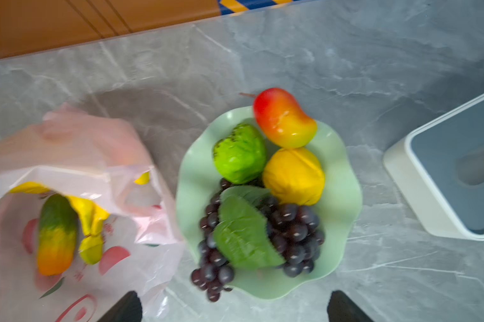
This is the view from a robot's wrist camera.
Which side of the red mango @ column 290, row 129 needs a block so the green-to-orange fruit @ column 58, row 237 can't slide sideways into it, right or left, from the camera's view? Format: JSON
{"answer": "left"}
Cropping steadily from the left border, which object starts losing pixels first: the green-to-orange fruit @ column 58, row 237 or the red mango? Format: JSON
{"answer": "the green-to-orange fruit"}
